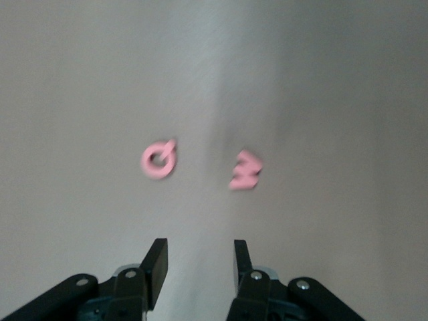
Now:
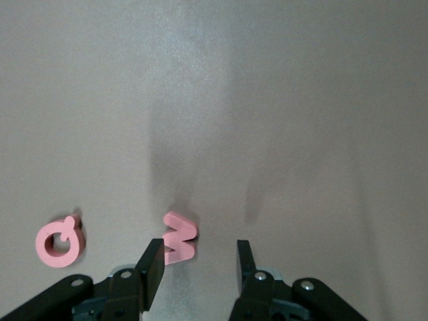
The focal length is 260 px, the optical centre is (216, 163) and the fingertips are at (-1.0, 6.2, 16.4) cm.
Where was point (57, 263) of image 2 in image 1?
[155, 174]
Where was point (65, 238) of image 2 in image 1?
[165, 156]
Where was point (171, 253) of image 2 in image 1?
[240, 180]
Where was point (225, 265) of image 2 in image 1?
[277, 197]
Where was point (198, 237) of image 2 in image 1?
[261, 172]
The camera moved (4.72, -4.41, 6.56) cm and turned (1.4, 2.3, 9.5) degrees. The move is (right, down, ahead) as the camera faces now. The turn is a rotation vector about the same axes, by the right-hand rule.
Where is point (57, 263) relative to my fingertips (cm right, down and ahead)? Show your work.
In image 1: (155, 174)
Lens distortion: small
Without the rotation = (155, 174) rotated by (-1.4, -2.3, -9.5) degrees = (147, 191)
Parallax in x = 147 - 57 = 90 px
Pixels from centre = 147 - 216 = -69 px
Depth = (focal length × move right - pixels from centre × move ahead) / parallax = (260 × 4.72 - (-69) × 6.56) / 90 = (1227.2 - (-452.64)) / 90 = 1679.84 / 90 = 18.7 cm
Right of the camera ≈ -11.6 cm
Down from the camera ≈ 7.3 cm
From the fingertips = (right, down, depth) - fingertips = (-11.6, 7.3, 18.7) - (-1.0, 6.2, 16.4) = (-10.6, 1.1, 2.3) cm
If I closed now, would that point be between the fingertips? no
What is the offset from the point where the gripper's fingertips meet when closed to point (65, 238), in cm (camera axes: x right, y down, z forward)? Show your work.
In image 1: (165, 156)
Lens distortion: small
Without the rotation = (165, 156) rotated by (-1.4, -2.3, -9.5) degrees = (154, 172)
Parallax in x = 154 - 65 = 89 px
Pixels from centre = 154 - 216 = -62 px
Depth = (focal length × move right - pixels from centre × move ahead) / parallax = (260 × 4.72 - (-62) × 6.56) / 89 = (1227.2 - (-406.72)) / 89 = 1633.92 / 89 = 18.4 cm
Right of the camera = (x - centre x) × depth / focal length = (65 - 216) × 18.4 / 260 = -10.7 cm
Down from the camera = (y - centre y) × depth / focal length = (238 - 163) × 18.4 / 260 = 5.3 cm
From the fingertips = (right, down, depth) - fingertips = (-10.7, 5.3, 18.4) - (-1.0, 6.2, 16.4) = (-9.7, -0.9, 2.0) cm
If I closed now, would that point be between the fingertips? no
